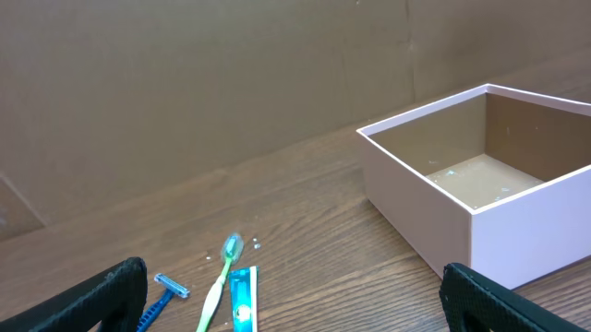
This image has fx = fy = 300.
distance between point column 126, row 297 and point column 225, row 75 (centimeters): 50
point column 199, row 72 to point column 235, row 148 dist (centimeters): 16
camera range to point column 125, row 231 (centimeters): 49
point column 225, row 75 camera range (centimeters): 53
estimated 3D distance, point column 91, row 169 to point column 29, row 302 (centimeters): 24
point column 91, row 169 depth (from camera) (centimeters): 55
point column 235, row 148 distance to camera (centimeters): 60
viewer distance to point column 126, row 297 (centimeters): 8
